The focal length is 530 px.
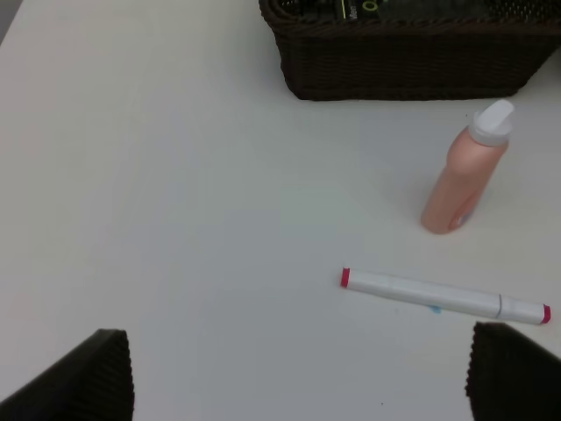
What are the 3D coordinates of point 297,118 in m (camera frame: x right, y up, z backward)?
(0.012, 0.092, -0.518)

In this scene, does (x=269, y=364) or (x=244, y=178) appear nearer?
(x=269, y=364)

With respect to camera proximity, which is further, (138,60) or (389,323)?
(138,60)

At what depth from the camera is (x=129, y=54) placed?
1.831ft

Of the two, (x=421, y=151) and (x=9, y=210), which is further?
(x=421, y=151)

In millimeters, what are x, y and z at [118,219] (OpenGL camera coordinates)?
(-137, -5, -441)

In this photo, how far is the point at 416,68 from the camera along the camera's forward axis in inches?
19.29

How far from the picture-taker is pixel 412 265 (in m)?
0.432

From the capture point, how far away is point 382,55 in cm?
47.1

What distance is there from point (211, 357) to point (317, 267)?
109 millimetres

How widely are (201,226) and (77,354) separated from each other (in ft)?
1.109

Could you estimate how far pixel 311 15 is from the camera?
0.550 metres

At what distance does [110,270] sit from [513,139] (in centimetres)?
38.8

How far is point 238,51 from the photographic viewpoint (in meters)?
0.571

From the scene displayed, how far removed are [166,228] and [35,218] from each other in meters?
0.106

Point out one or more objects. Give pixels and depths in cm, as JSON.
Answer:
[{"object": "marker", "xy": [443, 297], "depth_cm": 40.7}]

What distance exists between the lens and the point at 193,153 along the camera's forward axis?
486mm

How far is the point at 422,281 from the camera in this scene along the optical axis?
1.372ft
